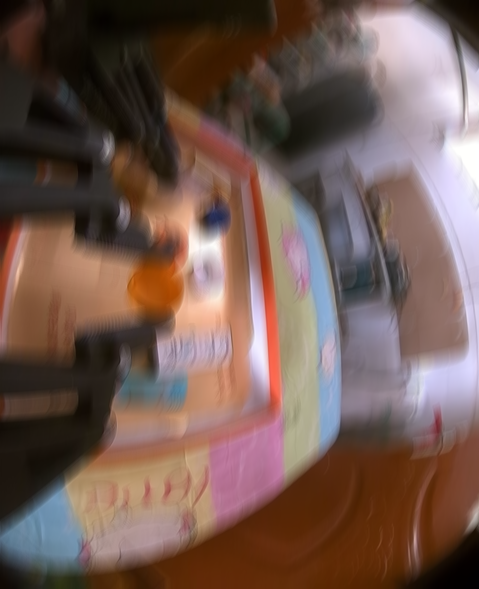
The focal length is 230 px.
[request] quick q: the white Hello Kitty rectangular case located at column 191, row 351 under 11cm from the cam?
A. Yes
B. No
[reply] B
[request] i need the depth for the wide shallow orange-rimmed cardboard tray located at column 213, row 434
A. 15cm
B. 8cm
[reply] A
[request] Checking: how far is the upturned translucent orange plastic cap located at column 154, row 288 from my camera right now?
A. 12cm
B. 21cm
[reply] A
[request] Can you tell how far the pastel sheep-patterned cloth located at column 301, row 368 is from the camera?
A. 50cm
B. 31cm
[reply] B
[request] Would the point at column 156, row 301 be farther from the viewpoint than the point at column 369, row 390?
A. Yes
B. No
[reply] B
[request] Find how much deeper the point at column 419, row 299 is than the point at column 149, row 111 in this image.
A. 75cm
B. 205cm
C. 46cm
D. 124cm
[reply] D
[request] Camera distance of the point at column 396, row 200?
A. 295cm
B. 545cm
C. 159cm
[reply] C
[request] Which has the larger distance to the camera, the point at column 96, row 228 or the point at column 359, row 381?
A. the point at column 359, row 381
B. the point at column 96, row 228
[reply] A
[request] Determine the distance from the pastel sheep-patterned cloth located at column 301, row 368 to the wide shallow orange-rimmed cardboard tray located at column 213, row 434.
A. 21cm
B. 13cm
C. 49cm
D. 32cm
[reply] A
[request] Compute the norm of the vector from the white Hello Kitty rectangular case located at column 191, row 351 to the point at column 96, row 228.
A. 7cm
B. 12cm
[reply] B
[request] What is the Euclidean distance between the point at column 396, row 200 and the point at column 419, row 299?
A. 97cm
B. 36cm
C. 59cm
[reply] A
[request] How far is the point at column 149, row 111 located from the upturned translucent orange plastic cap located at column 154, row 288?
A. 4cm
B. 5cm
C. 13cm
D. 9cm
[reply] C
